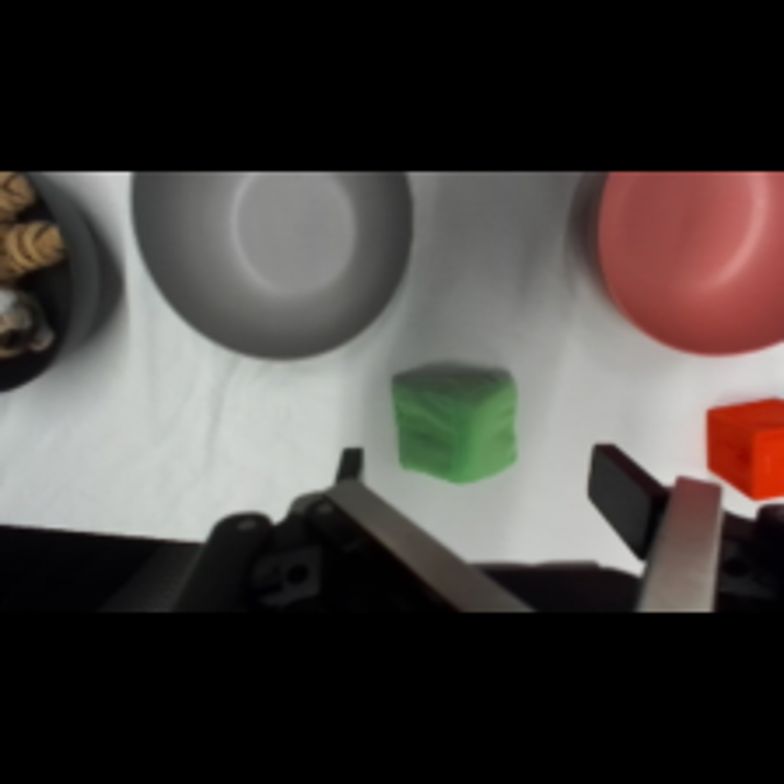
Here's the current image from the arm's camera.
Q: Confirm or deny: the green triangle is wider than 70mm. Return JSON.
A: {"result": true}
Q: How far do you reckon the green triangle seen at x=456, y=421 is from the pink bowl seen at x=691, y=264 (mm)? Return JSON.
A: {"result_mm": 207}
Q: What distance separates the pink bowl from the camera (mm)? Return JSON.
A: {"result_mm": 311}
